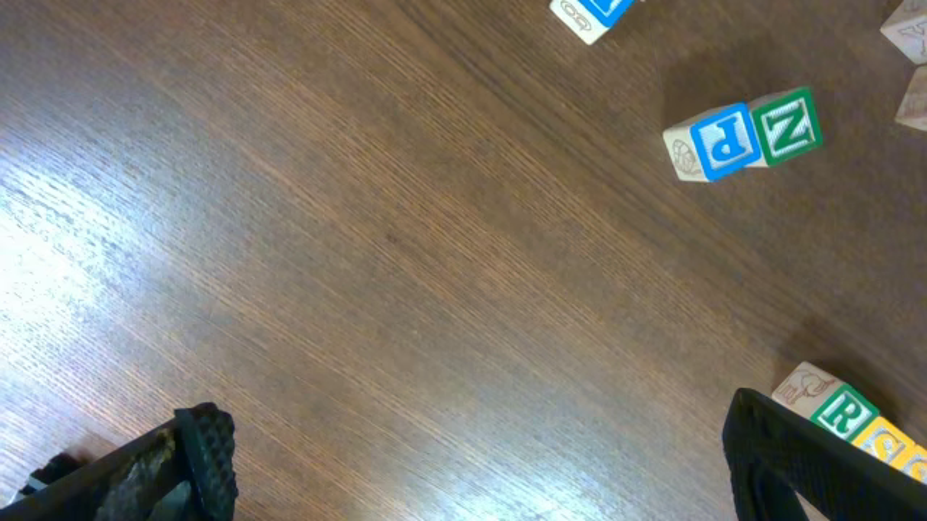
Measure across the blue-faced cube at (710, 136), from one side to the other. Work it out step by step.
True size ~ 3.2 cm
Opposite edges: (702, 115), (725, 176)
Size in pixels = sqrt((725 - 702)**2 + (176 - 115)**2) = 65 px
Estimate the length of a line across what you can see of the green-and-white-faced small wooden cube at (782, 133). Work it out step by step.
True size ~ 3.3 cm
Opposite edges: (773, 94), (788, 160)
Size in pixels = sqrt((788 - 773)**2 + (160 - 94)**2) = 68 px
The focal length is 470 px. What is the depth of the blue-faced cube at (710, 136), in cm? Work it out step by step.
Depth = focal length * true size / size in pixels = 470 * 3.2 / 65 = 23.1 cm
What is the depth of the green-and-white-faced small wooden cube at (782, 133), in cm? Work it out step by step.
Depth = focal length * true size / size in pixels = 470 * 3.3 / 68 = 22.8 cm
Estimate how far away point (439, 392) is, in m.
0.28
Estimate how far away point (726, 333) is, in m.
0.28
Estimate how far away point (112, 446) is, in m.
0.28
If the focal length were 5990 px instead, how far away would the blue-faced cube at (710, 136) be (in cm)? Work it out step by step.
Depth = focal length * true size / size in pixels = 5990 * 3.2 / 65 = 294.9 cm
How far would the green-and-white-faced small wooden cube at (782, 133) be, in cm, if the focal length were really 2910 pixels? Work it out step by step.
Depth = focal length * true size / size in pixels = 2910 * 3.3 / 68 = 141.2 cm
